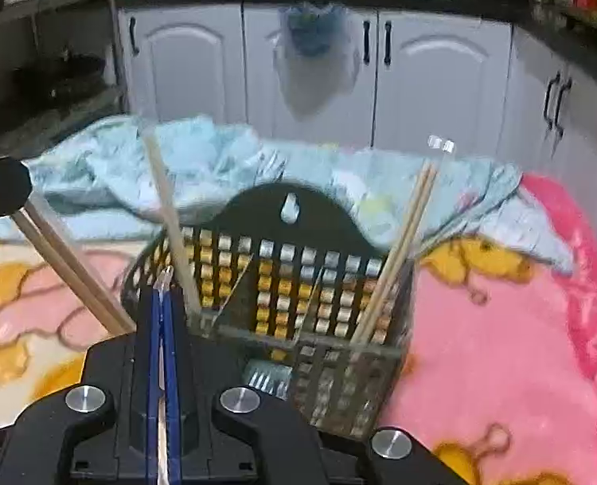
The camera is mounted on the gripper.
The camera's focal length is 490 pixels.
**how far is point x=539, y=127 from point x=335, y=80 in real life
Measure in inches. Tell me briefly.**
From point x=335, y=80 to point x=539, y=127 it is 25.0 in.

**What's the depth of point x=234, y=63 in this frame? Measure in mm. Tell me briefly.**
Point x=234, y=63 appears at a camera distance of 1439 mm.

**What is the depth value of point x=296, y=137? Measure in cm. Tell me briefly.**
Looking through the camera, point x=296, y=137 is about 155.2 cm away.

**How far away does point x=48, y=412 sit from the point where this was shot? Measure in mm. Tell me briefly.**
Seen from the camera, point x=48, y=412 lies at a depth of 70 mm.

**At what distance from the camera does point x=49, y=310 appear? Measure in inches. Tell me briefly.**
Point x=49, y=310 has a depth from the camera of 16.4 in.

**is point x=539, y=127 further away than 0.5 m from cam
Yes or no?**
Yes.

